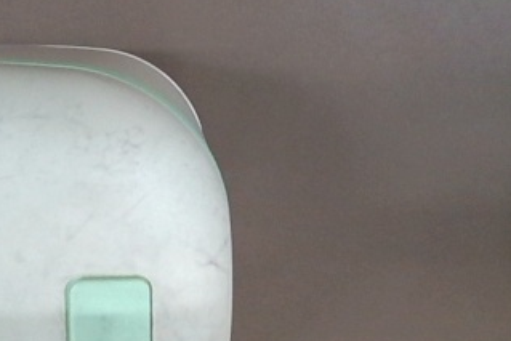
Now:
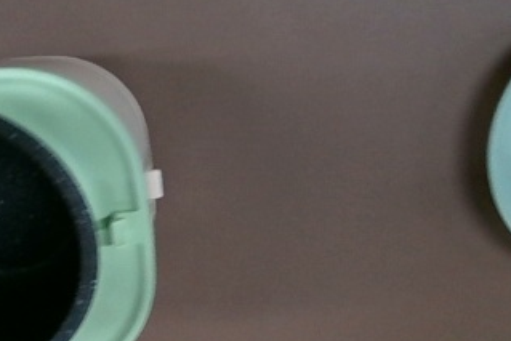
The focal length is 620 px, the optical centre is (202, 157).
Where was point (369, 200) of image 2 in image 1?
[451, 256]
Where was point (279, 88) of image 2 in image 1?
[364, 113]
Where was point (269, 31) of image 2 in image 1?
[362, 43]
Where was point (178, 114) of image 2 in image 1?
[240, 131]
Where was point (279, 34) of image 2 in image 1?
[373, 48]
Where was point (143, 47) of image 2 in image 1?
[207, 45]
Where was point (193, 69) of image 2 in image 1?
[264, 79]
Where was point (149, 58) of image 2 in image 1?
[214, 60]
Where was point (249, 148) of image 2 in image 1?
[319, 180]
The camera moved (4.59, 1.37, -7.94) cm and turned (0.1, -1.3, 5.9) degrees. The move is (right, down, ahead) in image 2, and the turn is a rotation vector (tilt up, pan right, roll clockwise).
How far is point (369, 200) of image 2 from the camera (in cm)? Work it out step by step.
Same point in image 1: (451, 256)
Lens distortion: small
Without the rotation = (451, 256) rotated by (-0.1, 1.3, -5.9) degrees = (477, 231)
Parallax in x = 477 − 369 = 108 px
Pixels from centre = 477 − 202 = 275 px
Depth = (focal length × move right − pixels from centre × move ahead) ÷ parallax = (620 × 4.59 − 275 × (-7.94)) ÷ 108 = (2845.8 − (-2183.5)) ÷ 108 = 5029.3 ÷ 108 = 46.6 cm
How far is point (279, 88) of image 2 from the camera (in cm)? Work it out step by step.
Same point in image 1: (364, 113)
Lens distortion: small
Without the rotation = (364, 113) rotated by (-0.1, 1.3, -5.9) degrees = (374, 97)
Parallax in x = 374 − 279 = 95 px
Pixels from centre = 374 − 202 = 172 px
Depth = (focal length × move right − pixels from centre × move ahead) ÷ parallax = (620 × 4.59 − 172 × (-7.94)) ÷ 95 = (2845.8 − (-1365.68)) ÷ 95 = 4211.48 ÷ 95 = 44.3 cm
